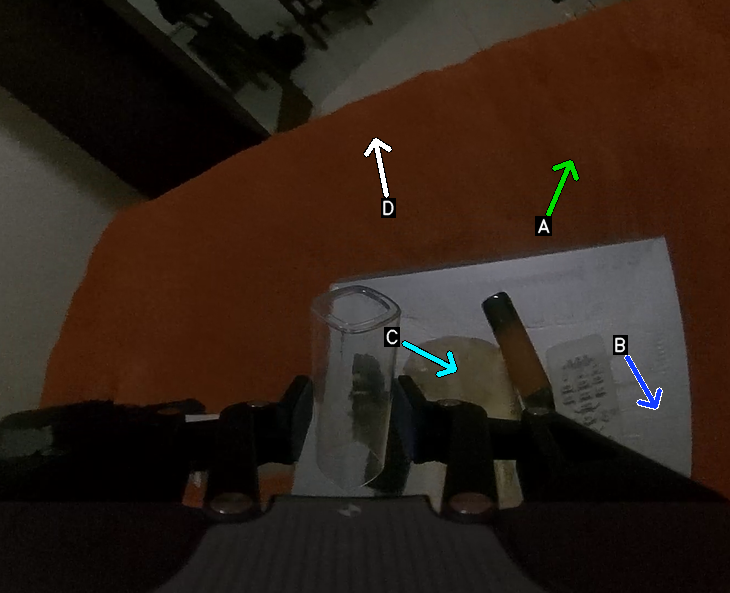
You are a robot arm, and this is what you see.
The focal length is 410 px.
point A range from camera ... 0.423 meters
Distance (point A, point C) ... 0.304 meters
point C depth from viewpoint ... 0.287 meters
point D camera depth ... 0.627 meters
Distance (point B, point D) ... 0.541 meters
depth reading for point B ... 0.256 meters
